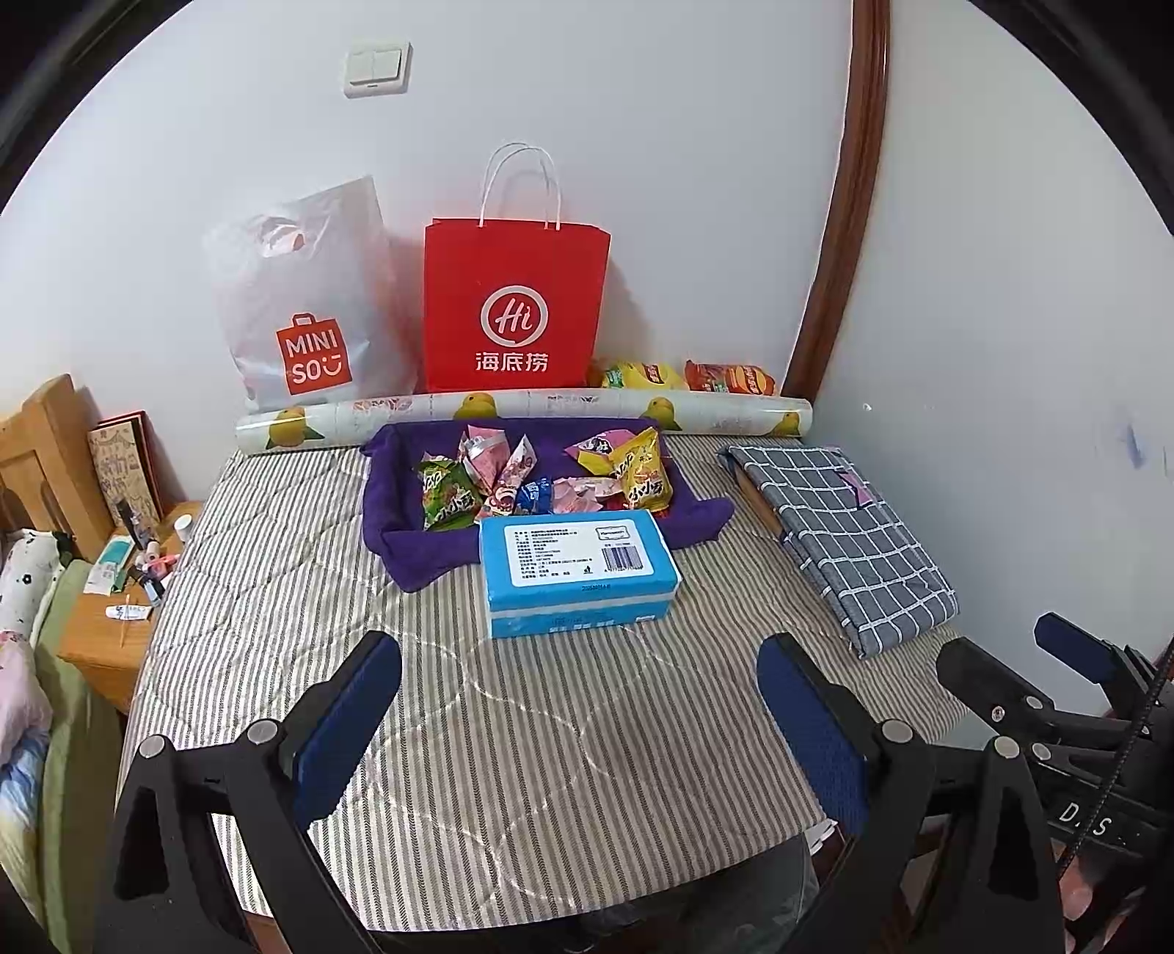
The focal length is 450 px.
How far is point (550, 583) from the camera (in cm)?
33.7
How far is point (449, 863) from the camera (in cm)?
21.4
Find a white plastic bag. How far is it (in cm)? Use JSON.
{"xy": [299, 276], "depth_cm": 38.3}
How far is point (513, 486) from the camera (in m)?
0.47
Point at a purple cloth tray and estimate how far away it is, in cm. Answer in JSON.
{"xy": [417, 555], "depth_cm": 38.0}
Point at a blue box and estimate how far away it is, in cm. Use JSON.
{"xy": [556, 571], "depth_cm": 34.6}
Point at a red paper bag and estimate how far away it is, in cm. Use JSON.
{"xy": [511, 293], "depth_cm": 50.3}
